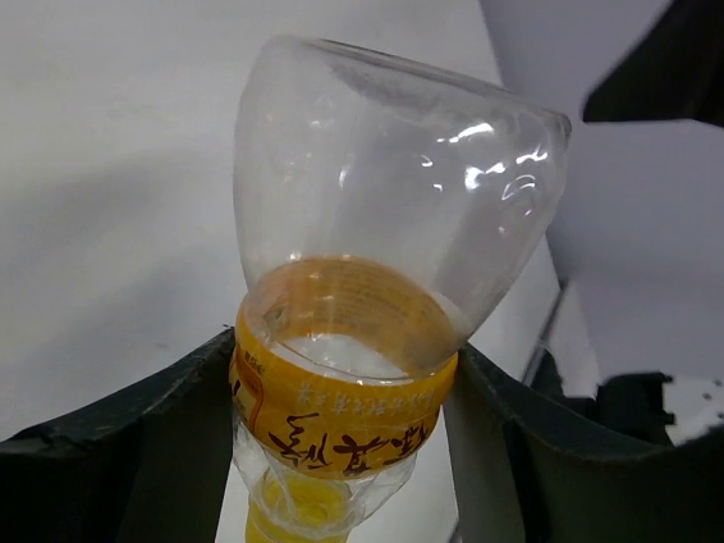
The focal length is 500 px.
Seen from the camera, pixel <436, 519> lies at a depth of 40 centimetres.
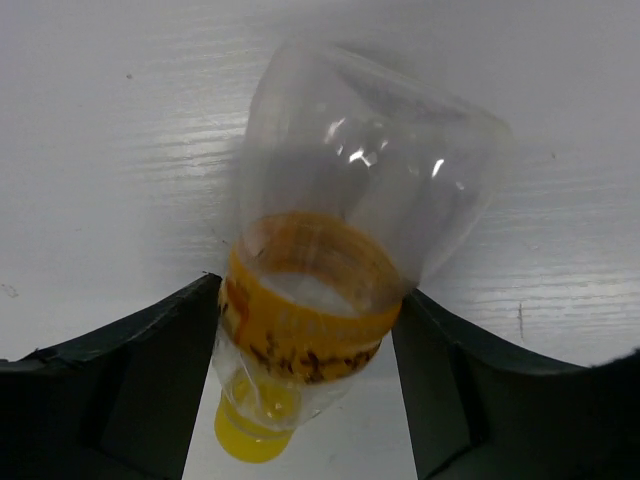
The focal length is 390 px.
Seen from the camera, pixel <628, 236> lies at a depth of 15 centimetres.
